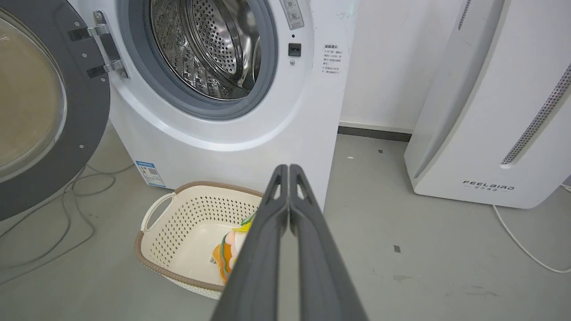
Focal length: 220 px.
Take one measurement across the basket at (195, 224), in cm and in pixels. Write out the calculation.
Actual span ~ 25.0 cm
Opposite edges: (171, 281), (213, 183)
Span in the image = sqrt((213 - 171)**2 + (281 - 183)**2) = 107 px
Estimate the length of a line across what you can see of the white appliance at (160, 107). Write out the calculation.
Actual span ~ 54.8 cm
Opposite edges: (51, 107), (341, 107)
Span in the image = 341 - 51 = 290 px
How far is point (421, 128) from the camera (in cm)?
72.6
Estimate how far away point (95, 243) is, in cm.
62.4
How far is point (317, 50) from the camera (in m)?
0.37
